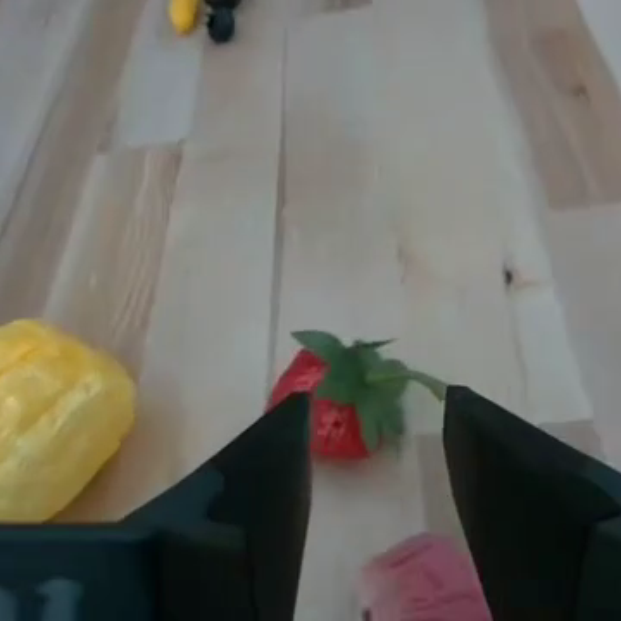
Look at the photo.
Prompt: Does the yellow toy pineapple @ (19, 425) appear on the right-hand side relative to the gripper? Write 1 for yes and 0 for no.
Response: 0

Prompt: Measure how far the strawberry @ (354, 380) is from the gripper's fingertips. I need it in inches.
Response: I'd put it at 1.4 in.

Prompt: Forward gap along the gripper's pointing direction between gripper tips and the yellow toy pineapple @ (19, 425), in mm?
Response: 19 mm forward.

